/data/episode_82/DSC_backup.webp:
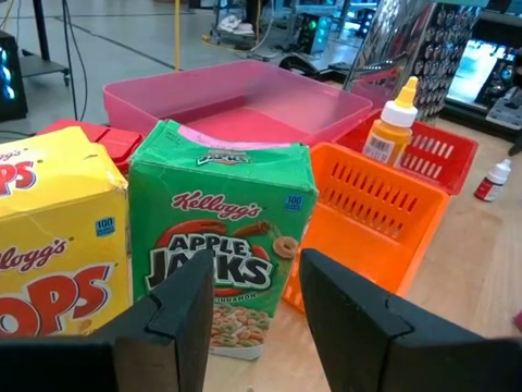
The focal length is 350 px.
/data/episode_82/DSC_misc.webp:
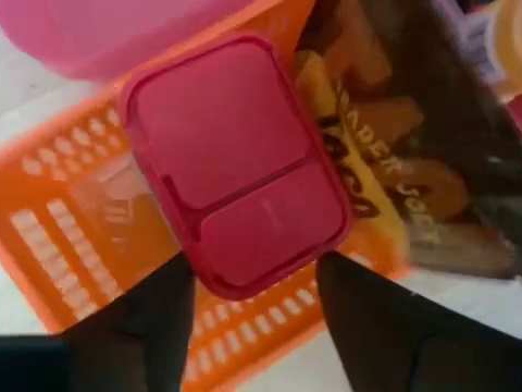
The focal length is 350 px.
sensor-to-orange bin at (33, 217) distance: 5.4 inches
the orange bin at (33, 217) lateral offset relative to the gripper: 3.3 inches left
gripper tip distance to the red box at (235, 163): 1.3 inches
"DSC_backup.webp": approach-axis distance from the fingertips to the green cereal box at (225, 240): 1.4 inches
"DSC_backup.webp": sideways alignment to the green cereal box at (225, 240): 0.4 inches left
